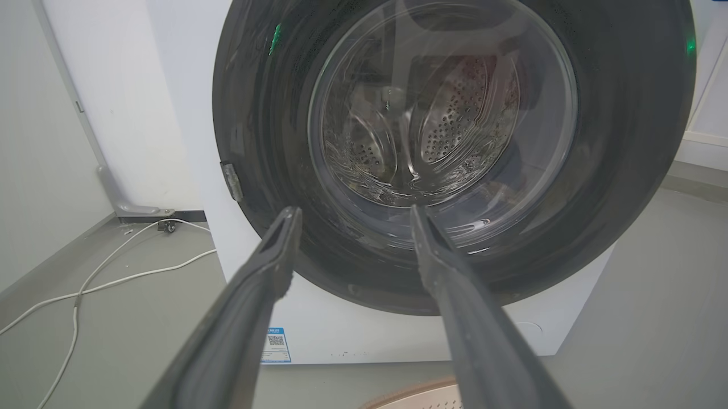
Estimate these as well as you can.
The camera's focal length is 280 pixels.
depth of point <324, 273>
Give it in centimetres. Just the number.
38.3
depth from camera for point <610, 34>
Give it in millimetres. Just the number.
246
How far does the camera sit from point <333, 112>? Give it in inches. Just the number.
13.8
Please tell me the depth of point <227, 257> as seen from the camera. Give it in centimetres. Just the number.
42.2
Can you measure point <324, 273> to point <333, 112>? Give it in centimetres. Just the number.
21.3
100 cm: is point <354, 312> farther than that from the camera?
No
